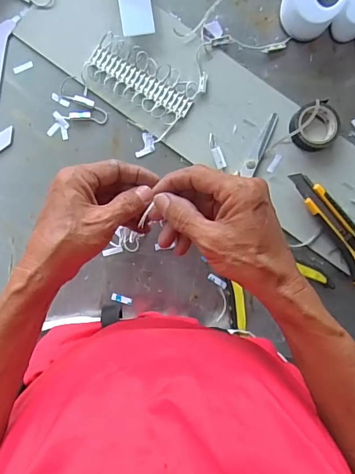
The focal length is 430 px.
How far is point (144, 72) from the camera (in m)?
0.529
